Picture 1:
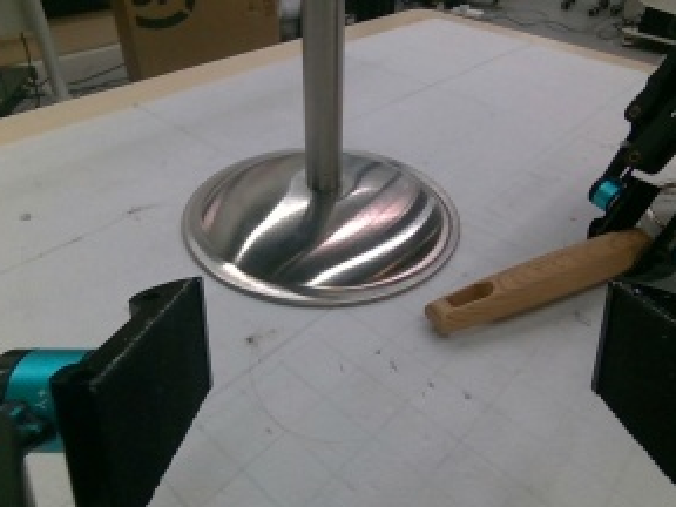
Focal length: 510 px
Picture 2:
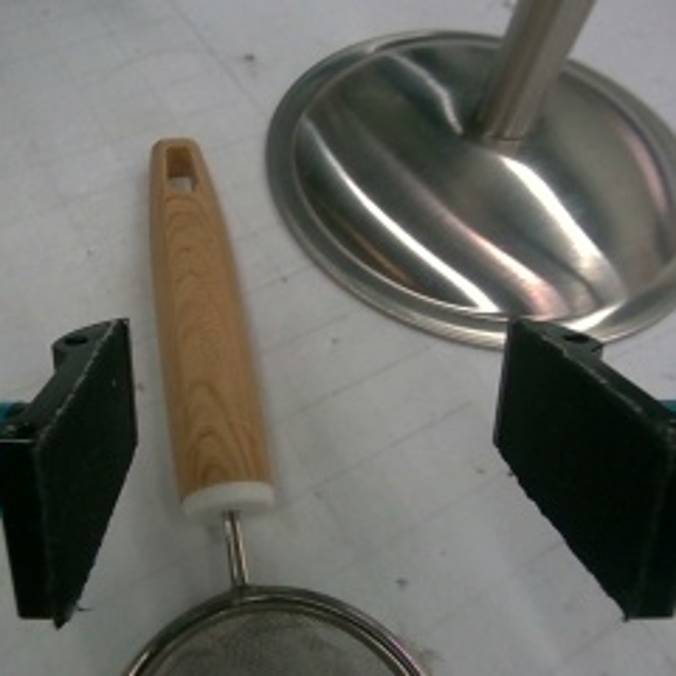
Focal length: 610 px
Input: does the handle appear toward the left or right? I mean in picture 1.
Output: right
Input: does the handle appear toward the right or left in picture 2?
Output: left
